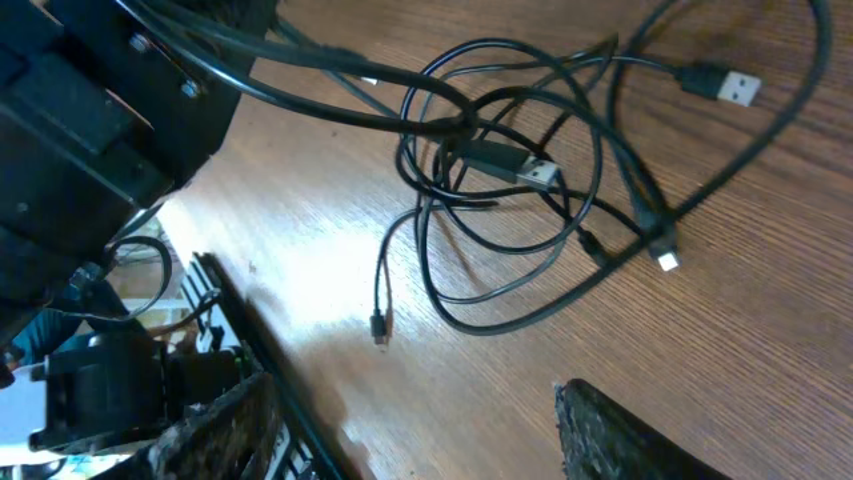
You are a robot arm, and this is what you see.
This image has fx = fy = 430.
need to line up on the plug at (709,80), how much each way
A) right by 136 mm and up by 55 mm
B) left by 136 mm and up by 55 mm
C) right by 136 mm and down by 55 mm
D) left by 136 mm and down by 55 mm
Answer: A
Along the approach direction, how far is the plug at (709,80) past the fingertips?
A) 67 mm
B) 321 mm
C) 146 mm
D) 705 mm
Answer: C
